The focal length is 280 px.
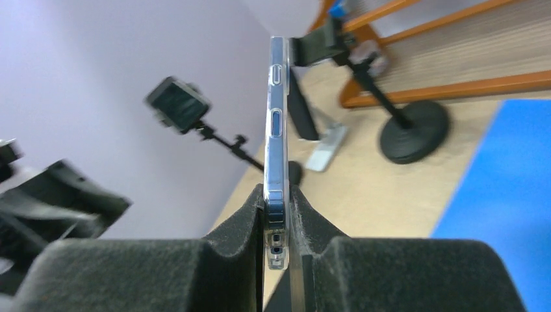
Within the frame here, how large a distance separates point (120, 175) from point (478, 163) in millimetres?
760

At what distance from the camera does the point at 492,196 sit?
0.973 feet

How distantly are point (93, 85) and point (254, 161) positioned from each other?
0.45 m

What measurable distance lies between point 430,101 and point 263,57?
1.974 ft

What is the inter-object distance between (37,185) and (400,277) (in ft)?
1.34

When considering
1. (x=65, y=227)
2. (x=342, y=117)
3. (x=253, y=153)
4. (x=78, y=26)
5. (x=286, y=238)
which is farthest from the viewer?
(x=253, y=153)

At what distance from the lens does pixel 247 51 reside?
2.865ft

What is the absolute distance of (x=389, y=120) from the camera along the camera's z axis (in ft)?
1.55

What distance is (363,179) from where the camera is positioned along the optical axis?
1.538 ft

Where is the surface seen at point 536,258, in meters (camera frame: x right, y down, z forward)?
(0.225, 0.086, 0.246)

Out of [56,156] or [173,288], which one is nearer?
[173,288]

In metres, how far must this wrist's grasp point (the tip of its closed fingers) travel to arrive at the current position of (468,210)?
0.27

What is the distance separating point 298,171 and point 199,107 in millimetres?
245

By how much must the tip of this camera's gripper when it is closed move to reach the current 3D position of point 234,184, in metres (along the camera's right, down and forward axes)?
(-0.142, 0.059, 0.724)

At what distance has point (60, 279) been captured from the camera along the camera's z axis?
3.2 cm

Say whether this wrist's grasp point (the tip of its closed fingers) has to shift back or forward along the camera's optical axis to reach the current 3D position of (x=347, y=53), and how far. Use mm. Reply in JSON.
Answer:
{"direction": "forward", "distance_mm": 197}

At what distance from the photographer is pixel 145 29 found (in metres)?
0.73

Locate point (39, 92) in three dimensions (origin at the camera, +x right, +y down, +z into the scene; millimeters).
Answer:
(-553, -156, 639)

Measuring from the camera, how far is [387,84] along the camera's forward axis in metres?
0.56

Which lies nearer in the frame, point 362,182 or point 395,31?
point 362,182

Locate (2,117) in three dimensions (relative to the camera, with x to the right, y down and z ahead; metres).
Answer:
(-0.610, -0.094, 0.612)

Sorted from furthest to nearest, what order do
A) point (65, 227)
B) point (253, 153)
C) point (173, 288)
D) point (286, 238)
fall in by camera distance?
point (253, 153)
point (65, 227)
point (286, 238)
point (173, 288)

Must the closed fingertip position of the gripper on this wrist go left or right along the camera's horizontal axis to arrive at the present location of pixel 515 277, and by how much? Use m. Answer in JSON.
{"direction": "right", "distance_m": 0.213}

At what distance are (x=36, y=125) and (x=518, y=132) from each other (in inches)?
34.95

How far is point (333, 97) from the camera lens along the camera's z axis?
699mm

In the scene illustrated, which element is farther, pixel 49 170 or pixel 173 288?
pixel 49 170

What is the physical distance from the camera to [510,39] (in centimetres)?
39.4
